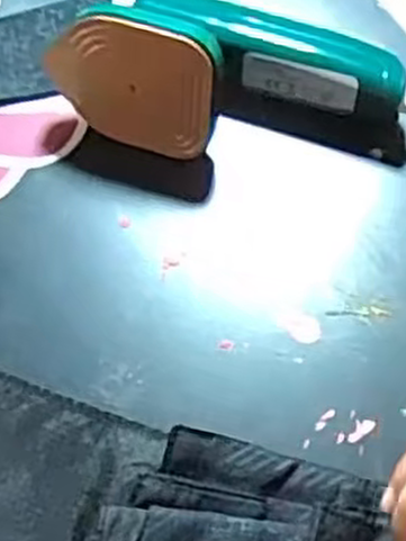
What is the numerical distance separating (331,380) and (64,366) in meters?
0.136

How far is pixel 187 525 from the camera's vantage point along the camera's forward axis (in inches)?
15.87

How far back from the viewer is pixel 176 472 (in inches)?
16.41

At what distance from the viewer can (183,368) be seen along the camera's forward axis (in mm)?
454

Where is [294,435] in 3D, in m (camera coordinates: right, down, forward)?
(0.045, 0.081, 0.437)

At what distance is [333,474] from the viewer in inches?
16.62

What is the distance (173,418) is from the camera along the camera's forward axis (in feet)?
1.437

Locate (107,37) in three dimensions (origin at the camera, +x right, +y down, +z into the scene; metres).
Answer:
(-0.049, -0.120, 0.468)

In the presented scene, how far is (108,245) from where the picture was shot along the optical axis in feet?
1.625

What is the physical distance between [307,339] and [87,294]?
0.395ft

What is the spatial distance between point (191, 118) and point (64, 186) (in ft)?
0.273

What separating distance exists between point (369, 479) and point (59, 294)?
0.189m

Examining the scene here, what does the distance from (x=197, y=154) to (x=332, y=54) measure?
3.66 inches

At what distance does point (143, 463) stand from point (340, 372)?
4.25 inches

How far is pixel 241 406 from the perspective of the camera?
44.3cm

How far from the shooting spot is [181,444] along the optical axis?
421 mm

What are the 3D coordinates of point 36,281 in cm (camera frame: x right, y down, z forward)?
(-8.9, 0.6, 48.8)

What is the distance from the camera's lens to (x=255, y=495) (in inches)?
16.35
